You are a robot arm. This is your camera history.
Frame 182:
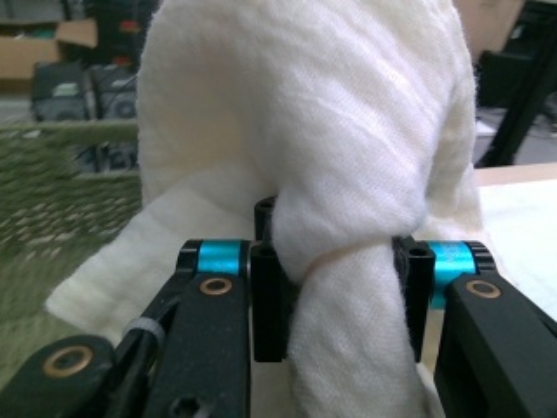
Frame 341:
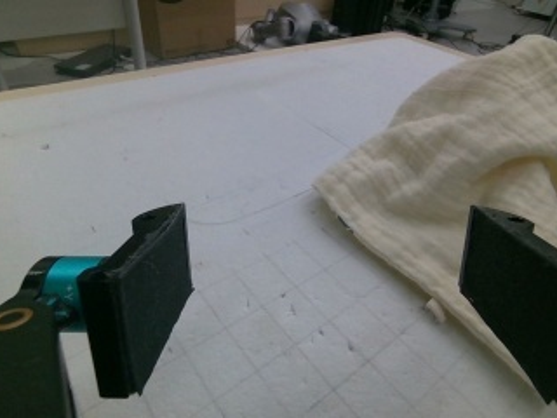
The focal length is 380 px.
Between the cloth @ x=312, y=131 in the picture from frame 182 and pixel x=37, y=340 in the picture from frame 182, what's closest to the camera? cloth @ x=312, y=131 in the picture from frame 182
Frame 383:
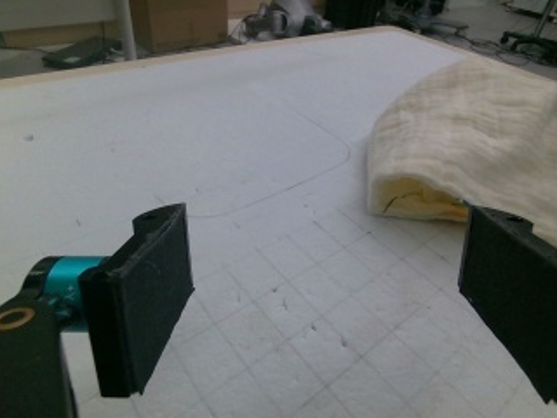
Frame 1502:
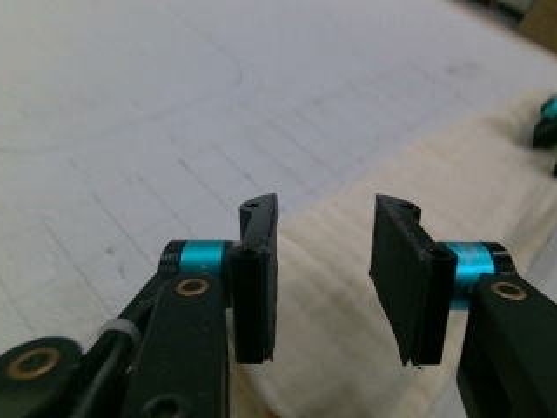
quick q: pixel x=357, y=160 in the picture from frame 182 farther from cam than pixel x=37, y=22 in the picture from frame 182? No
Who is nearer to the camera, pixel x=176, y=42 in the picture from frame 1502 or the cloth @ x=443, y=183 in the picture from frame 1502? cloth @ x=443, y=183 in the picture from frame 1502
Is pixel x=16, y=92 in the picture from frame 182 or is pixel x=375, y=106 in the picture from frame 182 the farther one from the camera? pixel x=16, y=92 in the picture from frame 182
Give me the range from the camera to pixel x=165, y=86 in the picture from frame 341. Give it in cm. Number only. 36.5
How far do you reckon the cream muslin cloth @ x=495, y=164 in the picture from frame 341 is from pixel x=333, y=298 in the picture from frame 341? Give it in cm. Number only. 10.1
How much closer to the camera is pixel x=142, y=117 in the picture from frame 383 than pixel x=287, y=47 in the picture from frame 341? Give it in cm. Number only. 19.8
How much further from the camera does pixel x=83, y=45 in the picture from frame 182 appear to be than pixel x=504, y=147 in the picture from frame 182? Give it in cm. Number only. 70.6
